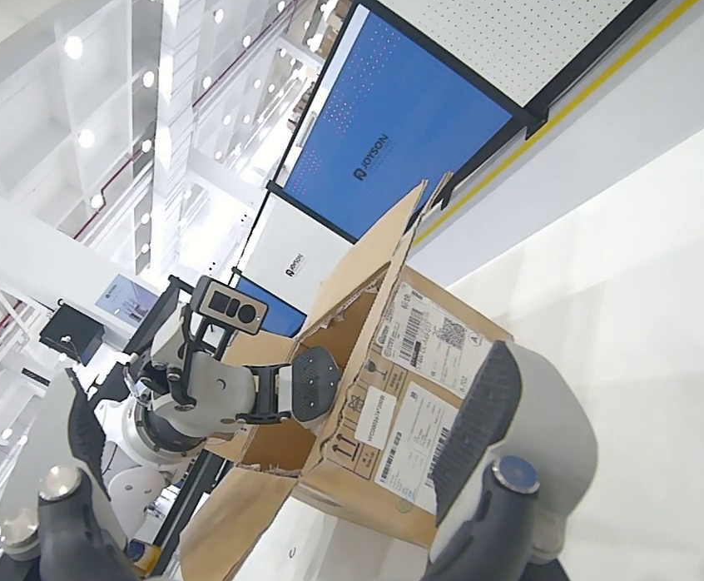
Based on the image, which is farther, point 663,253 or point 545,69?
point 545,69

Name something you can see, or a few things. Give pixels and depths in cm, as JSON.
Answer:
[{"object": "box", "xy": [415, 364], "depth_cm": 38.7}]

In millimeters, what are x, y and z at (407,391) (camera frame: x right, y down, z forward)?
(48, 97, 374)

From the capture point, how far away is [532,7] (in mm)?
2028

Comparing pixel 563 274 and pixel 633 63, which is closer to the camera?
pixel 563 274

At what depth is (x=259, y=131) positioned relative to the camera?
262.63 inches

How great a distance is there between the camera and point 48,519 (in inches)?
2.36

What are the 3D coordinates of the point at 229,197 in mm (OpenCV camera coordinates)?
(-1934, -1373, 6175)

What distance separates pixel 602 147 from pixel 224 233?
17.566 feet

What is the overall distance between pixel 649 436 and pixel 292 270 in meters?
3.557

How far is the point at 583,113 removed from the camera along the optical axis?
1971 mm

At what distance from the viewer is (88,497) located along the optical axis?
6.6 cm

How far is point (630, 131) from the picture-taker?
1.574 meters

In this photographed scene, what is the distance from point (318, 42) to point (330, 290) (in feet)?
24.693

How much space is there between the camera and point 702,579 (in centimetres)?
20.3

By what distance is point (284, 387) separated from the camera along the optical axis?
0.298m

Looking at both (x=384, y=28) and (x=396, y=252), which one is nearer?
(x=396, y=252)

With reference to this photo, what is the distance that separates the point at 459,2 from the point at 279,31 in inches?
224.40
